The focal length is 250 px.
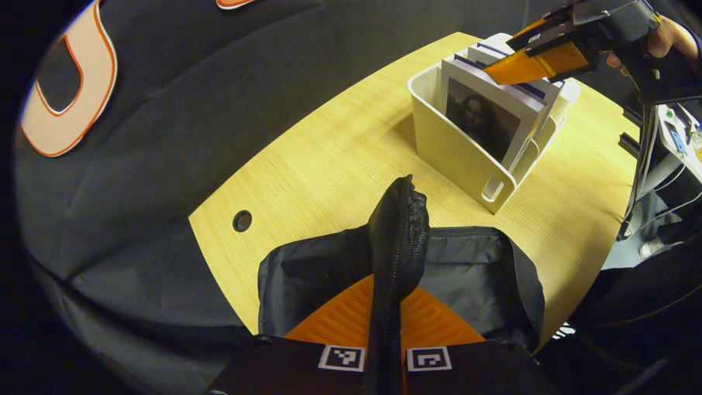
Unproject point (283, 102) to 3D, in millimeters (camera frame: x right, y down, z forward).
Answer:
(-165, -249, 527)

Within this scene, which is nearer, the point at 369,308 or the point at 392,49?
the point at 369,308

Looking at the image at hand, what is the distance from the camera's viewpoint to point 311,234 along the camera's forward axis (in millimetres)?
479

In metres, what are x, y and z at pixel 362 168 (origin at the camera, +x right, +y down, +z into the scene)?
(0.025, -0.068, 0.517)

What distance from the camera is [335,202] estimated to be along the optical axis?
1.635 feet

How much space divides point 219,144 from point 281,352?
1.797 ft

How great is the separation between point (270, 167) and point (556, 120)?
0.670 metres

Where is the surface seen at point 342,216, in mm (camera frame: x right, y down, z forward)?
(-16, 43, 478)

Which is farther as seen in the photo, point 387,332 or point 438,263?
point 438,263

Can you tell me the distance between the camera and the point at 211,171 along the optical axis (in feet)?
1.780

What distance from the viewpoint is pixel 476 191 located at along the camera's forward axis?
0.400m

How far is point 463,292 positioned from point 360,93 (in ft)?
1.946

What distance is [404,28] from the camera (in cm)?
51.9

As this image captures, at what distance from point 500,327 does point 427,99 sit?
17.78 inches

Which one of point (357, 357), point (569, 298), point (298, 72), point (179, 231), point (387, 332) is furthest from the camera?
point (179, 231)

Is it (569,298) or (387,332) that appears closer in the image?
(387,332)

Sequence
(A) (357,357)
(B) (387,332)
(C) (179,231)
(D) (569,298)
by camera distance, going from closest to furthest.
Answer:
(A) (357,357)
(B) (387,332)
(D) (569,298)
(C) (179,231)

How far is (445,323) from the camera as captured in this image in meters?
0.089

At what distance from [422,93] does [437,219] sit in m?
0.256

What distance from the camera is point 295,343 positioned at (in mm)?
74

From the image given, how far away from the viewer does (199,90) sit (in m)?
0.361

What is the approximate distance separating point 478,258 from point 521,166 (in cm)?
20.0

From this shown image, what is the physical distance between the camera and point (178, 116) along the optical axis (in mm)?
371
